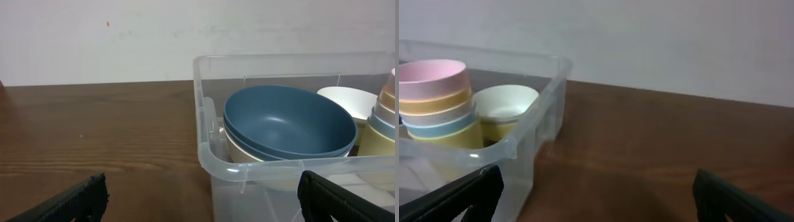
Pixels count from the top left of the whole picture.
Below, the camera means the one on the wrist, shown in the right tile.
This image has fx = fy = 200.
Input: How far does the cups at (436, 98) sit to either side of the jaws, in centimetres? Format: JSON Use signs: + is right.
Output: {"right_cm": -16.2}
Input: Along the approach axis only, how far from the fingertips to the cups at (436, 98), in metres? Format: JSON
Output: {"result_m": 0.116}
